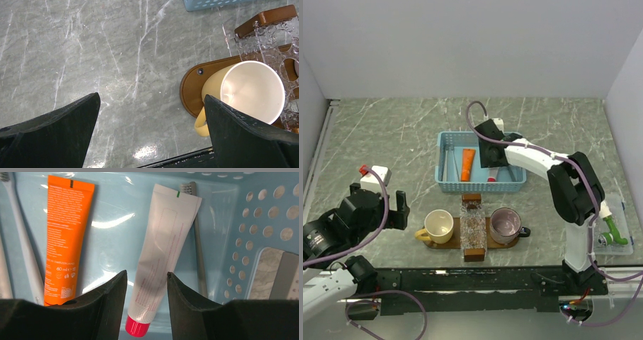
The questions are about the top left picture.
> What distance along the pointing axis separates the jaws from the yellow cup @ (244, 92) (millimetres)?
81
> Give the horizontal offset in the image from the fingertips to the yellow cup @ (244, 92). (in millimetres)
right: 139
